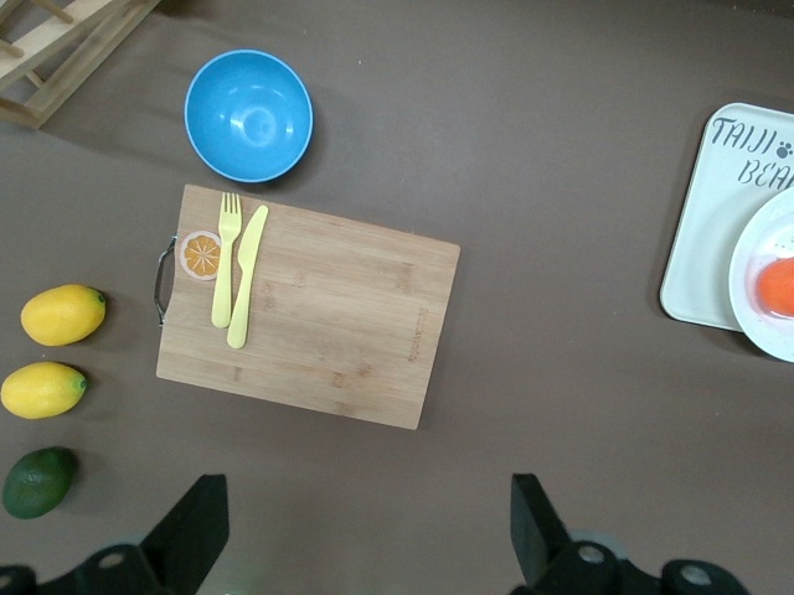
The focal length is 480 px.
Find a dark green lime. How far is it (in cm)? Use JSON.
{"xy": [40, 480], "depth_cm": 56.0}
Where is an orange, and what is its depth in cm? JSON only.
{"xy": [200, 253], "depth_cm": 56.4}
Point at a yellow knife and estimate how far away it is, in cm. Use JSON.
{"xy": [249, 244], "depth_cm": 56.3}
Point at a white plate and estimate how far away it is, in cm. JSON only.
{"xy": [764, 242], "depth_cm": 59.8}
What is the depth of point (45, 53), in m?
0.484
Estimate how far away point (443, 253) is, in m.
0.576
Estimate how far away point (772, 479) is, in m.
0.647
